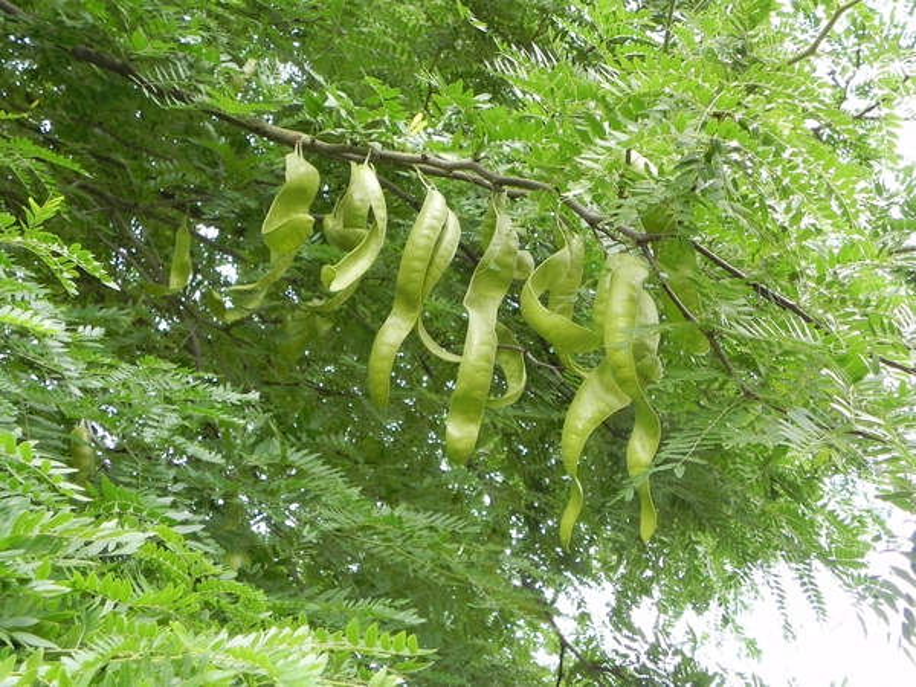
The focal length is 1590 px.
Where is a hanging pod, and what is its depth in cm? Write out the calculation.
Pixel: (619, 385)
Edge pixels: (567, 547), (631, 257)
Span in pixels = sqrt((631 - 567)^2 + (547 - 257)^2) = 297 px
Real span ≈ 23.9 cm
Depth = focal length * real span / span in pixels = 1590 * 23.9 / 297 = 127.9 cm
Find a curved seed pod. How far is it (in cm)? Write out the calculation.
Pixel: (629, 371)
Edge pixels: (623, 255), (648, 539)
Span in pixels = sqrt((648 - 623)^2 + (539 - 255)^2) = 285 px
Real span ≈ 22.7 cm
Depth = focal length * real span / span in pixels = 1590 * 22.7 / 285 = 126.6 cm
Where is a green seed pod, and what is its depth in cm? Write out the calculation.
Pixel: (480, 335)
Edge pixels: (458, 460), (504, 194)
Span in pixels = sqrt((504 - 458)^2 + (460 - 194)^2) = 270 px
Real span ≈ 22.4 cm
Depth = focal length * real span / span in pixels = 1590 * 22.4 / 270 = 131.9 cm
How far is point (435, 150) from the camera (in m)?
1.403
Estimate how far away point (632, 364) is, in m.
1.254
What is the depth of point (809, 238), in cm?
123.9
